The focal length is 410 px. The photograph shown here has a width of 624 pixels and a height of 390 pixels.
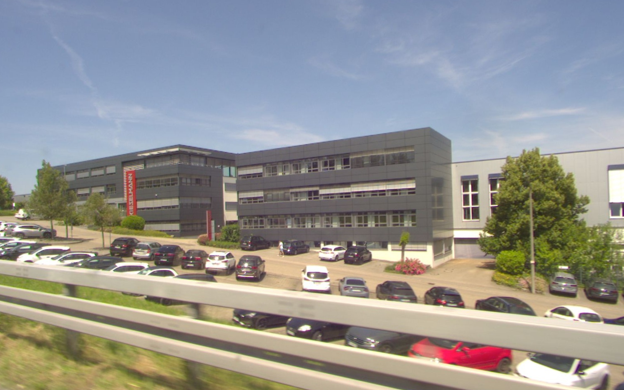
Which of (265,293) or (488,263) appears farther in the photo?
(488,263)

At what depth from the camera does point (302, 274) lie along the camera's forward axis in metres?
30.1

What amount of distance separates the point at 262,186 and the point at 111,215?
19.1 metres

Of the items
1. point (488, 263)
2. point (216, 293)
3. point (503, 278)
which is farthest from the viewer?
point (488, 263)

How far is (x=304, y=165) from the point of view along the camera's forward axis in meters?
50.9

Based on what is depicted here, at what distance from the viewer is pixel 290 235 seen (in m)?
51.2

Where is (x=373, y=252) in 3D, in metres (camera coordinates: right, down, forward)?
(6.88, 6.18, 45.73)

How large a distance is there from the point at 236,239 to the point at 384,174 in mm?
19835

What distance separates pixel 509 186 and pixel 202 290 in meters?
31.9

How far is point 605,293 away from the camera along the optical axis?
30.1m

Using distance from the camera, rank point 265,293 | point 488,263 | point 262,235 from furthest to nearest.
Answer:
1. point 262,235
2. point 488,263
3. point 265,293

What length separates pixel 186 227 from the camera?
67.9 metres

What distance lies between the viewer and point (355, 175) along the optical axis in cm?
4694

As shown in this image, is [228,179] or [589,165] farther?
[228,179]

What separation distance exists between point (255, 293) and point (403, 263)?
56.7 feet

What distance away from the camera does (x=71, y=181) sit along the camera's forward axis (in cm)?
4743

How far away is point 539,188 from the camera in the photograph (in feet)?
125

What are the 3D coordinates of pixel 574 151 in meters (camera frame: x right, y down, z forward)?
(27.83, -4.39, 44.74)

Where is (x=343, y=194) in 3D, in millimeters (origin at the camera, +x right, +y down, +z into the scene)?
(4021, -28, 54165)

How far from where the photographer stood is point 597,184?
143 feet

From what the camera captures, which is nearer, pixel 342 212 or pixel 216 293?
pixel 216 293

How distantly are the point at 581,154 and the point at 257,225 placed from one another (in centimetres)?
3984

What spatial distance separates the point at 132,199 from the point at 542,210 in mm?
58980
